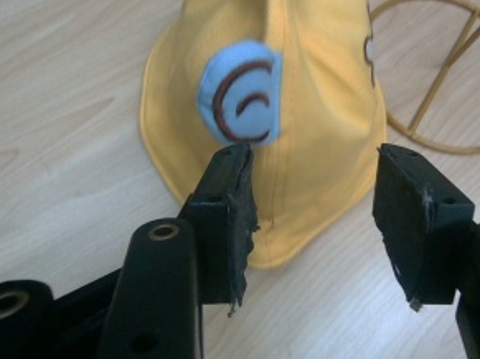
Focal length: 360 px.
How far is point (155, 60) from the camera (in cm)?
26.9
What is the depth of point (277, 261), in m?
0.219
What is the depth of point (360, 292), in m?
0.242
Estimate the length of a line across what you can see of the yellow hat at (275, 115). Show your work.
Physical span ≈ 17.9 cm
Endpoints: (141, 115), (385, 115)
Span in the image = 385 − 141 = 244 px
